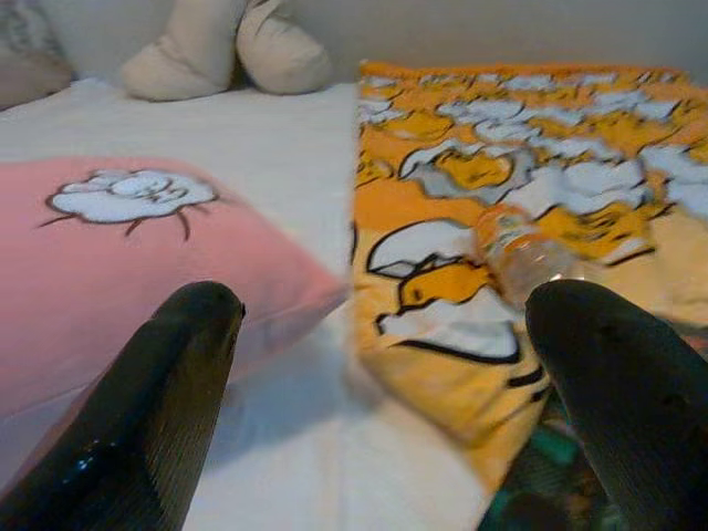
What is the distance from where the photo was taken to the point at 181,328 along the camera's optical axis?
77 millimetres

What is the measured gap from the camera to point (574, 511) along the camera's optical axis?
218 mm

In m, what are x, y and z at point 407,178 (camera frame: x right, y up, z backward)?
(0.068, 0.105, -0.579)

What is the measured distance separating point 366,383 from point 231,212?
146mm

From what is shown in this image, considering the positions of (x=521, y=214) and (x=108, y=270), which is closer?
(x=108, y=270)

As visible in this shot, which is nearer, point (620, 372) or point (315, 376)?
point (620, 372)

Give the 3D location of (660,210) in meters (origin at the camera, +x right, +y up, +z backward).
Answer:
(0.334, 0.054, -0.489)

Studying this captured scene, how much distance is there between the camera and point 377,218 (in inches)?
19.41

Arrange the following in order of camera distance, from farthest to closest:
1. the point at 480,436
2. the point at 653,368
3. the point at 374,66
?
1. the point at 374,66
2. the point at 480,436
3. the point at 653,368

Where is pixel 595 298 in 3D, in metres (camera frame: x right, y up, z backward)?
(0.045, -0.007, -0.084)

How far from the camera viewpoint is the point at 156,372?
0.214ft

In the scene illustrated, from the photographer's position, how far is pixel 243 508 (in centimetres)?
23.9

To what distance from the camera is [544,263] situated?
1.038ft

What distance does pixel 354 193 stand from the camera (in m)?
0.549

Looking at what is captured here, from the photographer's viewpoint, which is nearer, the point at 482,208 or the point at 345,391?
the point at 345,391

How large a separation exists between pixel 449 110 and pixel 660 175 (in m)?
0.394

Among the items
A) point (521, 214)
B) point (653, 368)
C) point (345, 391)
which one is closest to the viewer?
point (653, 368)

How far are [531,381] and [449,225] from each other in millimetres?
240

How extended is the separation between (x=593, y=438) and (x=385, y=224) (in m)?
0.407

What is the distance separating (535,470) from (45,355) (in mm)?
245

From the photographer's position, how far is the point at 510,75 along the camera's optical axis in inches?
41.98

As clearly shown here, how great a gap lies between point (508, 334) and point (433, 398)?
62 millimetres

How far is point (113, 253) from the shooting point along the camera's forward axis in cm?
21.4
